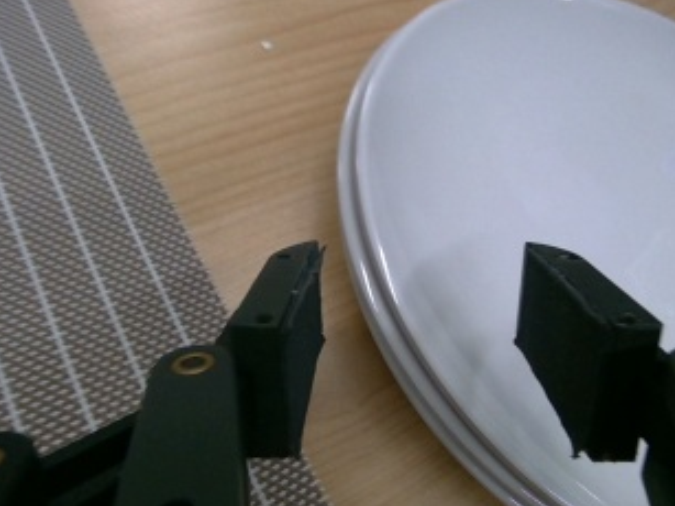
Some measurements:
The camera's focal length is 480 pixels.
[request] Tell me how far into the scene pixel [181, 295] sits, measured from the camera. Answer in metres.
[reply] approximately 0.131m
[request] Measure the straight-line distance from the plate at [594, 155] to pixel [80, 456]. Answer in metres.
[reply] approximately 0.174m
[request] Say which is nearer to the lens: the plate at [594, 155] or pixel [80, 456].
[reply] pixel [80, 456]
[request] Tell me how far into the scene pixel [372, 357] sits, measured from the camera. Answer in metres.
[reply] approximately 0.133m
[request] Judging from the image, how far is pixel [181, 295] from pixel [159, 53]? Answer in metres.
[reply] approximately 0.090m
